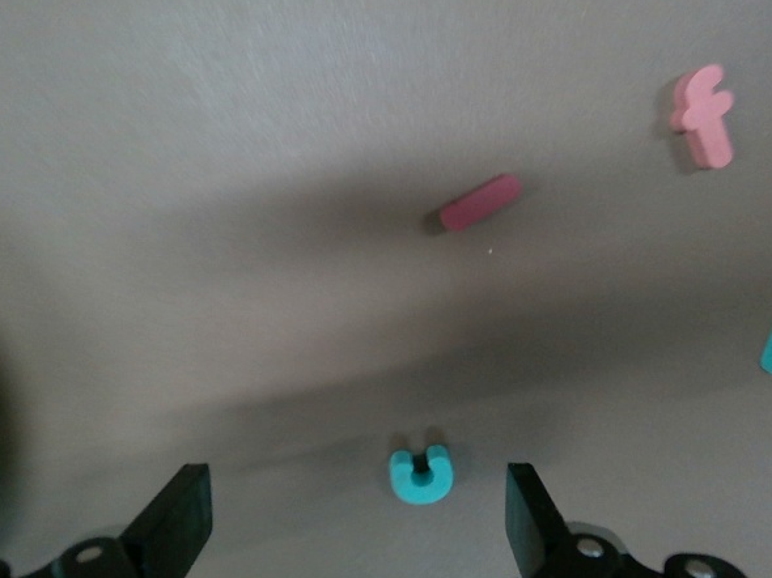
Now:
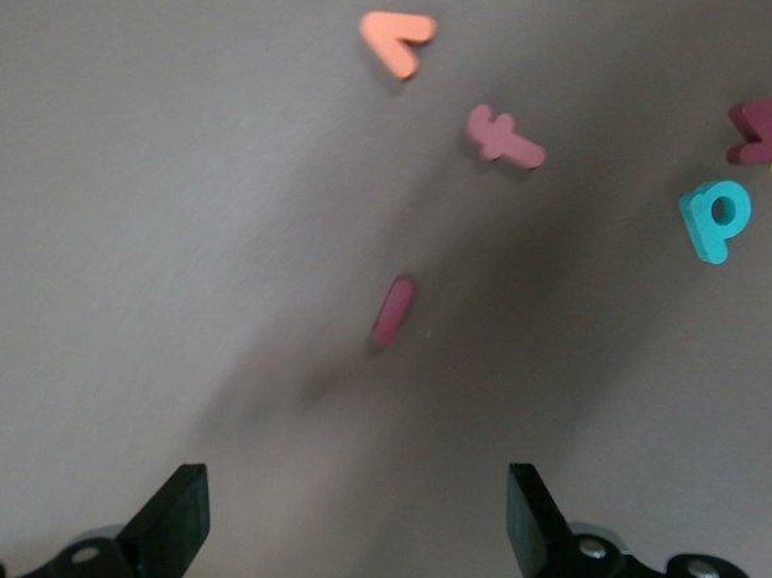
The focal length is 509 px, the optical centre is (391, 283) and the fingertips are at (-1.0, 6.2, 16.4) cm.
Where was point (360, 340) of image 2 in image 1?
[425, 209]
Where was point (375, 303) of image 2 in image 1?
[467, 182]
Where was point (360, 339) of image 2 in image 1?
[426, 208]
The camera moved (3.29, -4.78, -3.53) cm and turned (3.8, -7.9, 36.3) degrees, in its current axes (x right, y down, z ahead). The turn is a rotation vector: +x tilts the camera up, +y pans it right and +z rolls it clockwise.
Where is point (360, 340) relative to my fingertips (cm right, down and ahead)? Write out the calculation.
Same point in image 1: (425, 209)
Lens distortion: small
Without the rotation = (425, 209) rotated by (-3.8, 7.9, -36.3) degrees = (451, 213)
Shift in y = 213 − 340 = -127 px
Pixels from centre = 213 − 283 = -70 px
Depth = (focal length × move down − pixels from centre × move ahead) ÷ shift = (509 × (-4.78) − (-70) × (-3.53)) ÷ (-127) = (-2433.02 − 247.1) ÷ (-127) = -2680.12 ÷ (-127) = 21.1 cm
Right of the camera = (x − centre x) × depth ÷ focal length = (360 − 391) × 21.1 ÷ 509 = -1.3 cm
Down from the camera = (y − centre y) × depth ÷ focal length = (340 − 283) × 21.1 ÷ 509 = 2.4 cm
Offset = (right, down, depth) − fingertips = (-1.3, 2.4, 21.1) − (-1.0, 6.2, 16.4) = (-0.3, -3.8, 4.7) cm
Between the fingers? no
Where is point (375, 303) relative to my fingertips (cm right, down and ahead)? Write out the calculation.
Same point in image 1: (467, 182)
Lens distortion: small
Without the rotation = (467, 182) rotated by (-3.8, 7.9, -36.3) degrees = (469, 166)
Shift in y = 166 − 303 = -137 px
Pixels from centre = 166 − 283 = -117 px
Depth = (focal length × move down − pixels from centre × move ahead) ÷ shift = (509 × (-4.78) − (-117) × (-3.53)) ÷ (-137) = (-2433.02 − 413.01) ÷ (-137) = -2846.03 ÷ (-137) = 20.8 cm
Right of the camera = (x − centre x) × depth ÷ focal length = (375 − 391) × 20.8 ÷ 509 = -0.7 cm
Down from the camera = (y − centre y) × depth ÷ focal length = (303 − 283) × 20.8 ÷ 509 = 0.8 cm
Offset = (right, down, depth) − fingertips = (-0.7, 0.8, 20.8) − (-1.0, 6.2, 16.4) = (0.3, -5.4, 4.4) cm
Between the fingers? no
